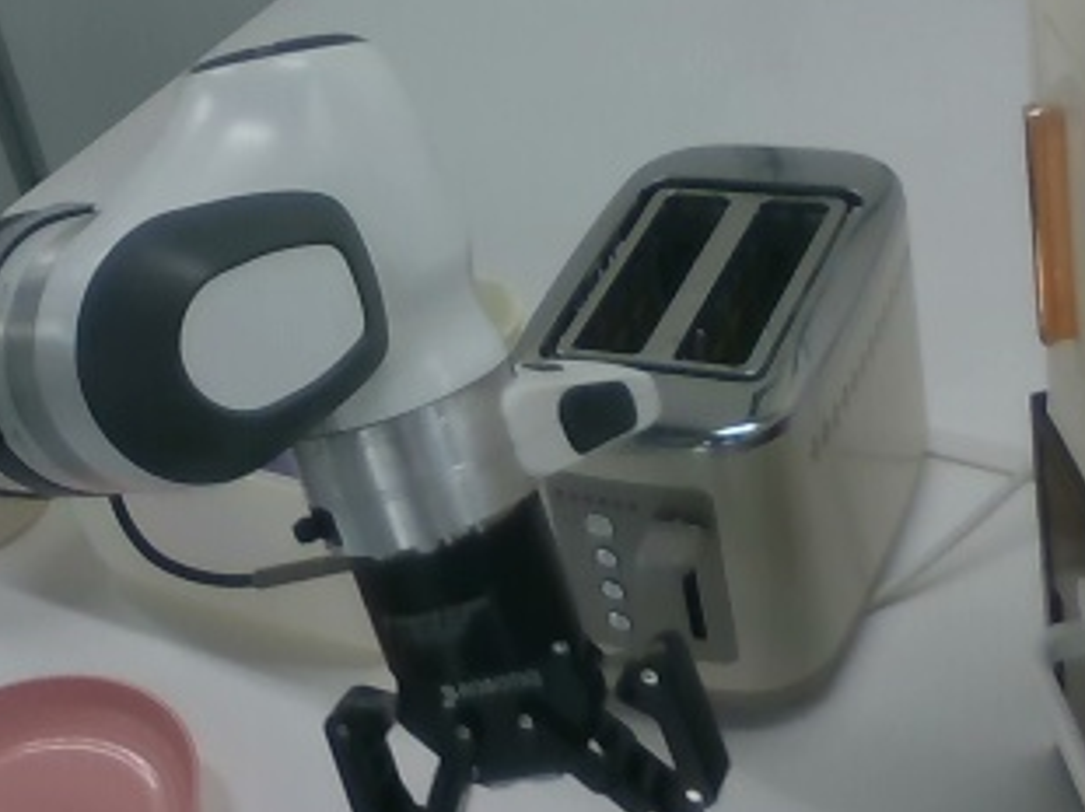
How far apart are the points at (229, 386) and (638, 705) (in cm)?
20.8
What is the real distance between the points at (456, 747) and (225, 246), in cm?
22.9
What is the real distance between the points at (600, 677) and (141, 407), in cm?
21.7
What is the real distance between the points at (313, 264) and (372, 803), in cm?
24.4
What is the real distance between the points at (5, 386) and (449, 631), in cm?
18.1
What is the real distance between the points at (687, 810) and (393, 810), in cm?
12.0
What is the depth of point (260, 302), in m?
0.666
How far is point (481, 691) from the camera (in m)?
0.779
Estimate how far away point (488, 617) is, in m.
0.745
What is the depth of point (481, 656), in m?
0.747
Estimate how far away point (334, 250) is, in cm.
68.4
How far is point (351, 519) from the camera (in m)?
0.741
